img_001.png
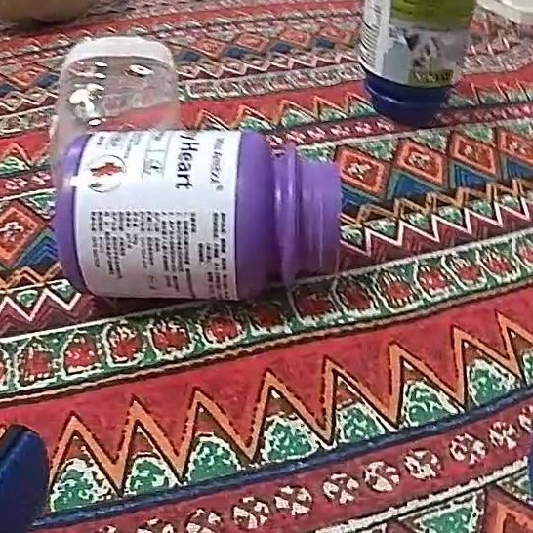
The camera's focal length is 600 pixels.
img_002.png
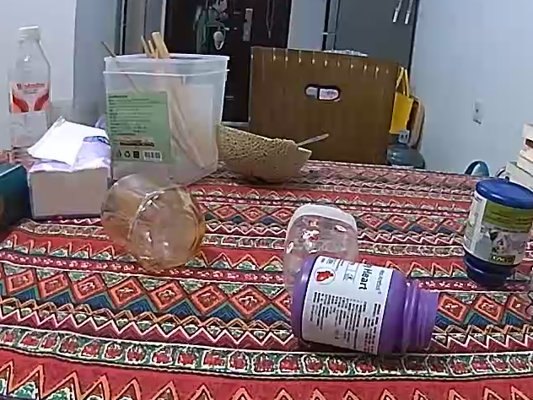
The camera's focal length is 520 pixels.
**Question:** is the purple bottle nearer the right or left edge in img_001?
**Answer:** Left.

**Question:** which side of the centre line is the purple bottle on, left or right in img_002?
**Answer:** Right.

